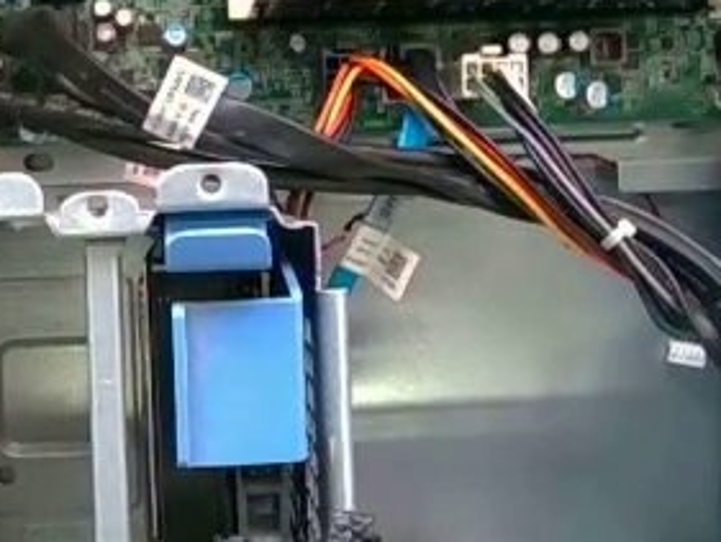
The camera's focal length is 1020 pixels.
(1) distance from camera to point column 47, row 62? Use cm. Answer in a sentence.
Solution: Point column 47, row 62 appears at a camera distance of 24.0 cm.
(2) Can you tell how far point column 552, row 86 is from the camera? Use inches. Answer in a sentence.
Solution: Point column 552, row 86 sits 12.1 in from the camera.
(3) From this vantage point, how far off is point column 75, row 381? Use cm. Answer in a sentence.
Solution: Looking through the camera, point column 75, row 381 is about 30.7 cm away.
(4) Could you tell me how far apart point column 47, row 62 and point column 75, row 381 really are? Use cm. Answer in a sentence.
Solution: Point column 47, row 62 and point column 75, row 381 sit about 10.9 cm from each other.
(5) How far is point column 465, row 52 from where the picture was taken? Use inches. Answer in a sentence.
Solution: In camera coordinates, point column 465, row 52 has a depth of 11.7 in.
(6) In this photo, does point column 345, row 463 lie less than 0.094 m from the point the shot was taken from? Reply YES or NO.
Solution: NO.
